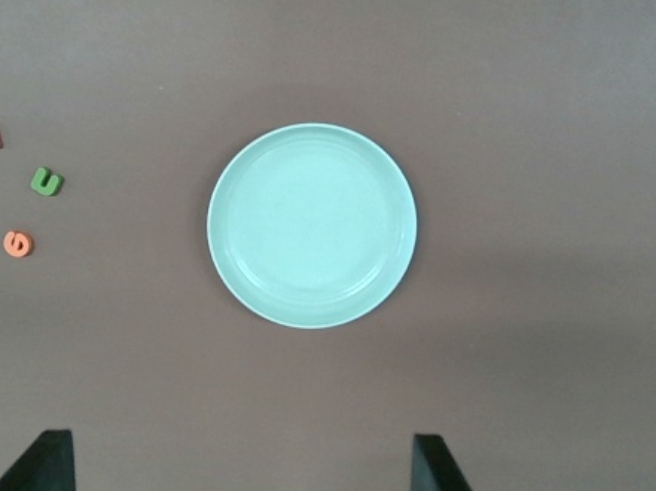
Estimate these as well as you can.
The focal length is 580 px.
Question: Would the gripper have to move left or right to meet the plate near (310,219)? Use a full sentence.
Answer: With respect to the fingers, the plate near (310,219) is located on the right.

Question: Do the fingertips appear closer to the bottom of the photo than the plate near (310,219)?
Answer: Yes.

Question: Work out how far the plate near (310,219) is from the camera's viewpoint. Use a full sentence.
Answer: Measured from the camera, the plate near (310,219) is 0.566 metres away.

